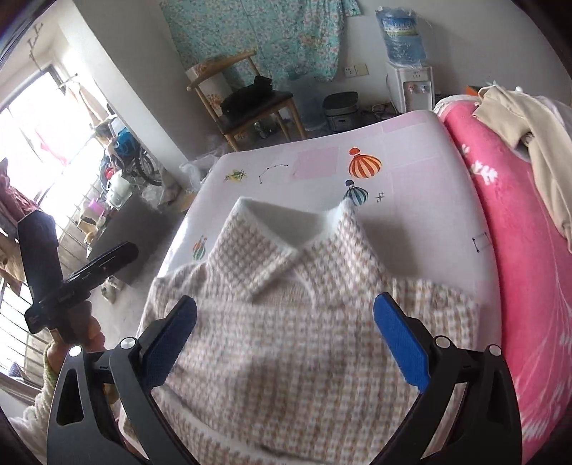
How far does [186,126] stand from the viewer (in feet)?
4.356

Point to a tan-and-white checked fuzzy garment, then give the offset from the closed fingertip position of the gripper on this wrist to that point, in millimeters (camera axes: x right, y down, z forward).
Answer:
(304, 340), offset (20, 69, 78)

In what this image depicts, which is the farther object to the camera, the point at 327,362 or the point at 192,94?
the point at 192,94

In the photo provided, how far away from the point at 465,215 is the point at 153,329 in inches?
12.95

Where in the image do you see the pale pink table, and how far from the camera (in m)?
(411,172), 0.296 m

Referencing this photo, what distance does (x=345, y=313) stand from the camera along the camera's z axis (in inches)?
8.32

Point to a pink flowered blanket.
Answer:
[518, 250]

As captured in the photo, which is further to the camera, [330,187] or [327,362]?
[330,187]

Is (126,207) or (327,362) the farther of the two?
(126,207)

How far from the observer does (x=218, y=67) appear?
94.9 cm

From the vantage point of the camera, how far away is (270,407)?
179 mm

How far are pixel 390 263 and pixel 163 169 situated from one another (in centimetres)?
176.4

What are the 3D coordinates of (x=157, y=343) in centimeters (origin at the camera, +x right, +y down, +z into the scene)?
(-4.9, 4.1, 6.8)

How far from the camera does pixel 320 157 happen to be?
1.414 ft

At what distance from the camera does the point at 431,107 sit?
40.23 inches

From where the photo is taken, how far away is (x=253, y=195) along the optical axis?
444 mm

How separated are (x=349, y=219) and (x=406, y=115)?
299mm

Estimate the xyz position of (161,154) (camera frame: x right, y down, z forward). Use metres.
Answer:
(-0.917, -0.618, 1.379)

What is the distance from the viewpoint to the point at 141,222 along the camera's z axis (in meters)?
1.212

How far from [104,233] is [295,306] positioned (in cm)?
137.3
